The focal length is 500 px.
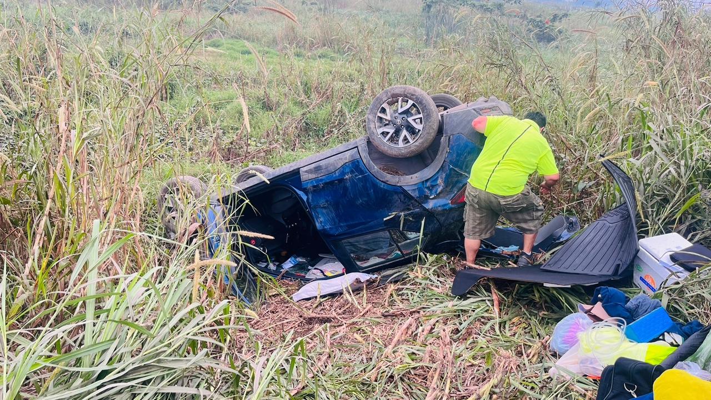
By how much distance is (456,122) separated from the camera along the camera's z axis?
3.85 meters

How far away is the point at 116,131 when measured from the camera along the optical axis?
8.32 ft

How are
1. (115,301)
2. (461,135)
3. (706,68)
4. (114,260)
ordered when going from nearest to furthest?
(115,301), (114,260), (461,135), (706,68)

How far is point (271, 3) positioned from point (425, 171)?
1.63 m

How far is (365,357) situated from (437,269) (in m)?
1.28

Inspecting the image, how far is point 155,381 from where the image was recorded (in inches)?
78.9

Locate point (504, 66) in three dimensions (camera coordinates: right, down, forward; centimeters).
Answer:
(175, -157, 588)

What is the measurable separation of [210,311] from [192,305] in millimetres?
224

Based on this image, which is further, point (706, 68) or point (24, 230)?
point (706, 68)

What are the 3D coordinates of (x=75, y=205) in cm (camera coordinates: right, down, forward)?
(-132, 2, 235)

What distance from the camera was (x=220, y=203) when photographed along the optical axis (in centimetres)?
314

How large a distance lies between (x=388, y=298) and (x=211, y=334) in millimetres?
1539

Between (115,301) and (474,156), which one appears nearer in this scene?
(115,301)

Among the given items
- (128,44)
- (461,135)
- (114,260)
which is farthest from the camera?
(461,135)

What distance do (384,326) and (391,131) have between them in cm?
152

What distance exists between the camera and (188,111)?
3549 mm

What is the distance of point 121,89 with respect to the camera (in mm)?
2709

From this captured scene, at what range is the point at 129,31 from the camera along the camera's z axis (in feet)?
9.45

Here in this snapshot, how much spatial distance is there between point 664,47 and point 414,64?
3621 millimetres

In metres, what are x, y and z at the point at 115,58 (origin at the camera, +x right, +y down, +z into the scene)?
(-1.57, -0.92, 3.26)

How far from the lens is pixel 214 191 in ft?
10.1

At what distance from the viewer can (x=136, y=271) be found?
101 inches
